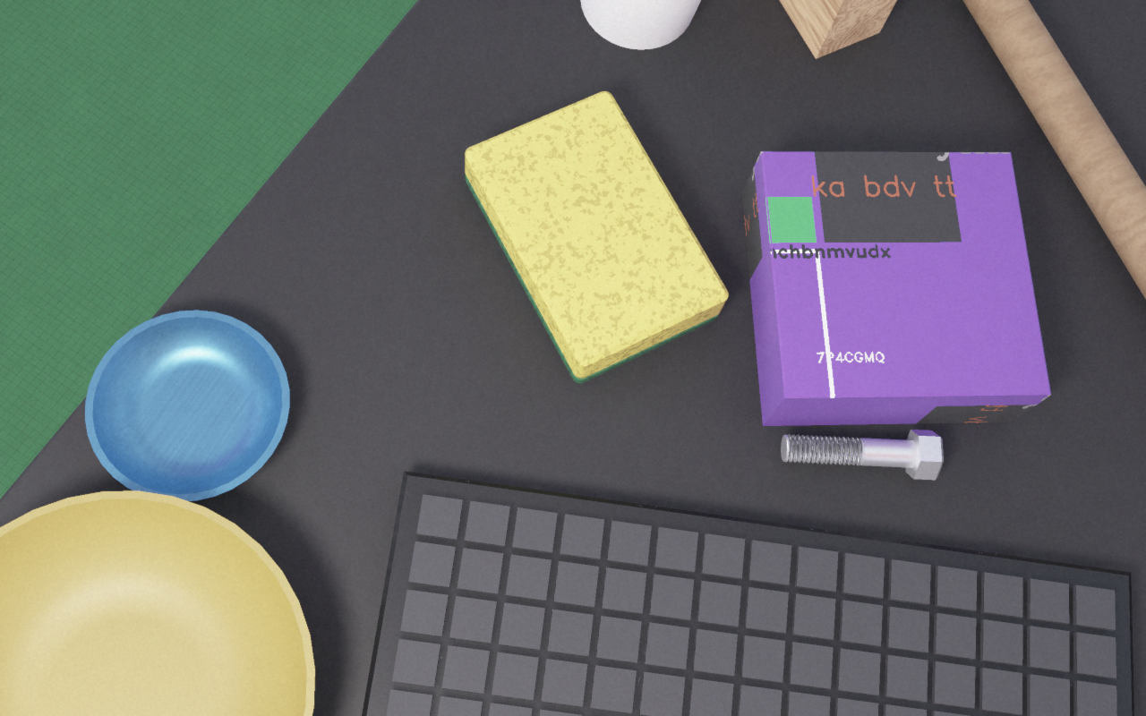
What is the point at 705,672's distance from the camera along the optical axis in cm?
50.0

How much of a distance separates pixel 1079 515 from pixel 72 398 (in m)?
1.067

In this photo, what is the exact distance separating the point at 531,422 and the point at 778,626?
131 millimetres

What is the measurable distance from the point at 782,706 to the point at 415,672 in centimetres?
14.2

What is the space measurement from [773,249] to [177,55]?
1116mm

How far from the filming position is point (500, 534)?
0.509m

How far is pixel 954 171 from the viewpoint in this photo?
55.1 cm

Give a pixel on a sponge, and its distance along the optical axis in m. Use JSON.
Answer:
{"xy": [594, 235], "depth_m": 0.545}

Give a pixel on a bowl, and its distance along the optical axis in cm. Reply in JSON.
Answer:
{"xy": [187, 404], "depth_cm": 53.0}

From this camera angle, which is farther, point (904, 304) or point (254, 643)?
point (904, 304)

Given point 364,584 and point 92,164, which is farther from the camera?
point 92,164

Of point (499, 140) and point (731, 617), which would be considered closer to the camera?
point (731, 617)

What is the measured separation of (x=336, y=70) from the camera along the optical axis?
4.843ft

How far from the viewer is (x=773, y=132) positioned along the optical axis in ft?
1.962

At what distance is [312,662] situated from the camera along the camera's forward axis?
472 mm

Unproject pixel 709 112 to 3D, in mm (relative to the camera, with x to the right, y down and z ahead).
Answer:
(63, -114, 599)

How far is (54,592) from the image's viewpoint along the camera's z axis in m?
0.497

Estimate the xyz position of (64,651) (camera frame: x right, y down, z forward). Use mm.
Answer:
(-195, 112, 494)

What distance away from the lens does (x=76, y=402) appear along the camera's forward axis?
1.326 metres
